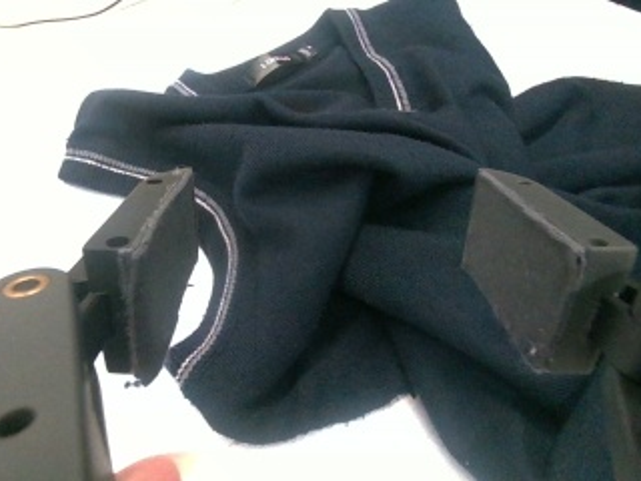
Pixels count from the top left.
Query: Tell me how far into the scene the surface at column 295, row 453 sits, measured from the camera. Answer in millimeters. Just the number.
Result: 189
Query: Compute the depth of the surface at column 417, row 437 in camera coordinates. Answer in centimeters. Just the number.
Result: 19.6
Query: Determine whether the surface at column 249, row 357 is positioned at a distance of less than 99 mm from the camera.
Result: Nope
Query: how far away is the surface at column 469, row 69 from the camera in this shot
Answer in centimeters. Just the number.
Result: 28.6
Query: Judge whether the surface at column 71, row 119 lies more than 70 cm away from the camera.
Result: Nope
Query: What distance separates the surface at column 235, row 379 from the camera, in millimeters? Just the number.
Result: 196
